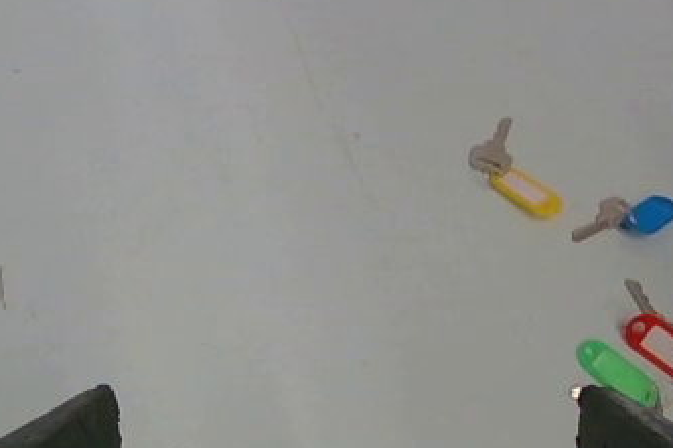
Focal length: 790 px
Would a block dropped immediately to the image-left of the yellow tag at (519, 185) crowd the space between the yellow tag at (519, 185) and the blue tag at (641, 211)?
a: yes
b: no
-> b
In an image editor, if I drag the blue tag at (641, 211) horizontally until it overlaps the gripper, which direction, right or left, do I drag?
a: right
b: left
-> b
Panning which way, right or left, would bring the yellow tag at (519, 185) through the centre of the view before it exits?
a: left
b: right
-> b
